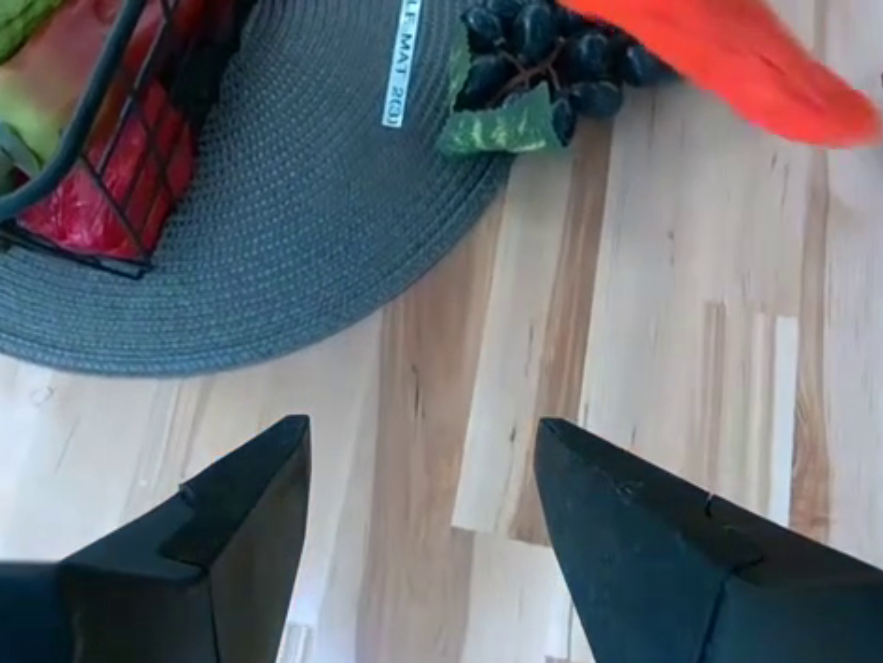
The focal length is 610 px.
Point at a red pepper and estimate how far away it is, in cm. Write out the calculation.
Location: (73, 217)
Edges: (69, 249), (192, 127)
Apparent size = √((192 − 69)² + (249 − 127)²) = 173 px
Real size ≈ 6.9 cm
Distance = focal length × real size ÷ apparent size = 610 × 6.9 ÷ 173 = 24.3 cm
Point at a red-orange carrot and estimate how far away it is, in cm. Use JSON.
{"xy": [725, 40], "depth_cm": 13.3}
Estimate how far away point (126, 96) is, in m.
0.192
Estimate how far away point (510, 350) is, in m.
0.254
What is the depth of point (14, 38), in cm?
18.2
